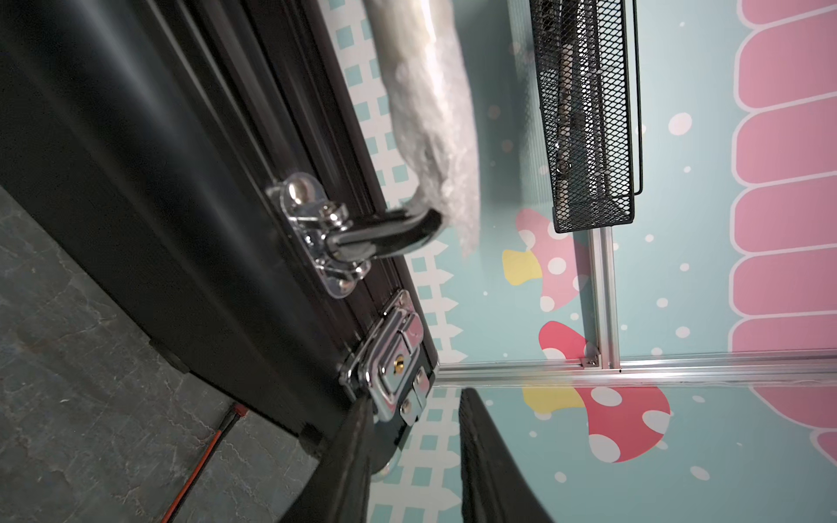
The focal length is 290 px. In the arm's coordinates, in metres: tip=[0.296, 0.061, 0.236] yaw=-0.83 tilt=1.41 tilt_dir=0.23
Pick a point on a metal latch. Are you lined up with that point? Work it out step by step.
Metal latch: pixel (385, 369)
Where the gripper would land if lowered vertically: (3, 428)
Offset right in the image ~ 0.013 m
Offset up in the image ~ 0.018 m
Image right, in the arm's axes = (cos(yaw), sin(yaw)) = (cos(-0.83), sin(-0.83)) = (0.675, -0.738)
Image up, in the arm's axes = (-sin(yaw), cos(yaw)) = (0.738, 0.675)
Move = offset right * image right + offset up * image up = 0.013 * (0.675, -0.738) + 0.018 * (0.738, 0.675) = (0.022, 0.003) m
Target = tip + move = (0.296, 0.061) + (0.022, 0.003) = (0.318, 0.064) m
Length of the move = sqrt(0.022**2 + 0.003**2) = 0.022 m
Lined up (within 0.02 m)? 0.022 >= 0.02, so no
